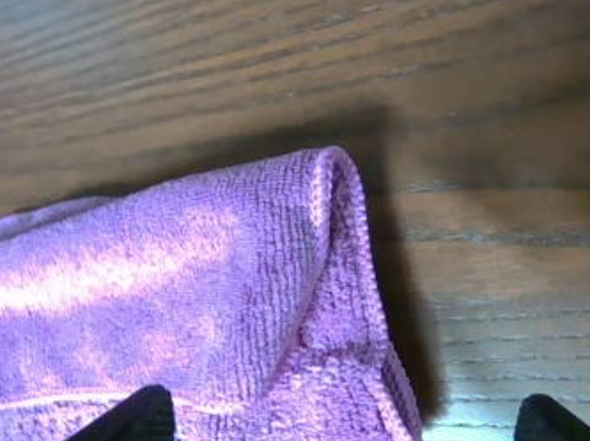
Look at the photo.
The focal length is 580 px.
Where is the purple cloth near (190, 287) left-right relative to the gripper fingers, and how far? 4.7 centimeters left
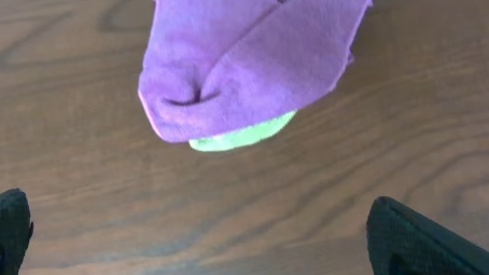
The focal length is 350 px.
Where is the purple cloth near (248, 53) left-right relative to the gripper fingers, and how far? 4.1 centimeters right
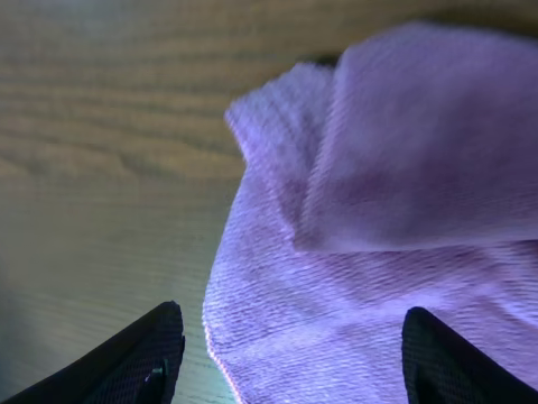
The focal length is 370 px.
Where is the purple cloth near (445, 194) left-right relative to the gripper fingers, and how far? 5.6 centimeters right
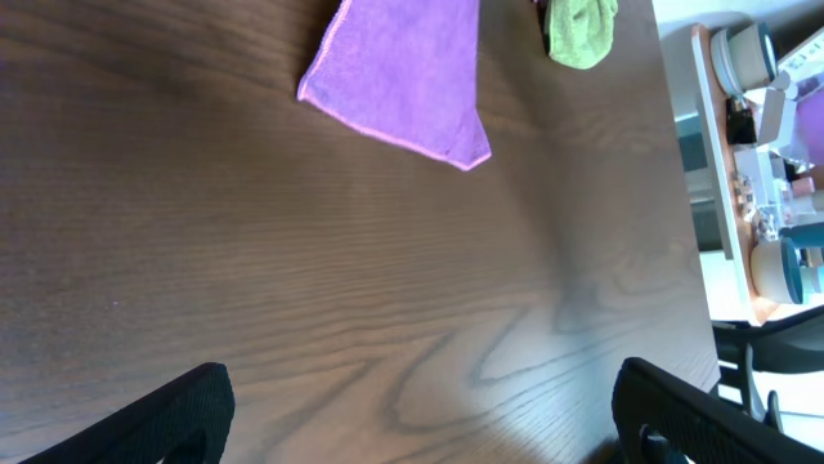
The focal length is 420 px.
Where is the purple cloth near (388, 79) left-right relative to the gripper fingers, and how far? 2.2 centimeters left
